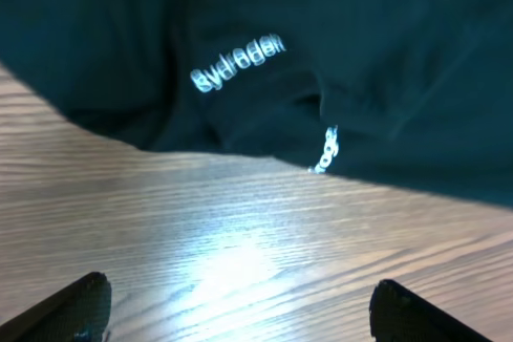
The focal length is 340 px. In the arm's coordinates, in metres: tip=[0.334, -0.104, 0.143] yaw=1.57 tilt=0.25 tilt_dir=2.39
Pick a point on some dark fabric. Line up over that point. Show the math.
Dark fabric: pixel (429, 64)
Going straight down, the gripper lands at: (205, 162)
Error right in the image ≈ 0.154 m
Error up in the image ≈ 0.068 m
Image right, in the arm's axes = (cos(yaw), sin(yaw)) = (cos(1.57), sin(1.57)) = (0.001, 1.000)
Image up, in the arm's axes = (-sin(yaw), cos(yaw)) = (-1.000, 0.001)
Move = error right × image right + error up × image up = 0.154 × (0.001, 1.000) + 0.068 × (-1.000, 0.001) = (-0.068, 0.154) m
New position = tip + move = (0.334, -0.104) + (-0.068, 0.154) = (0.266, 0.050) m
Distance to move = √((-0.068)² + 0.154²) = 0.168 m
Lined up before the move (within 0.02 m)? 0.168 ≥ 0.02, so no
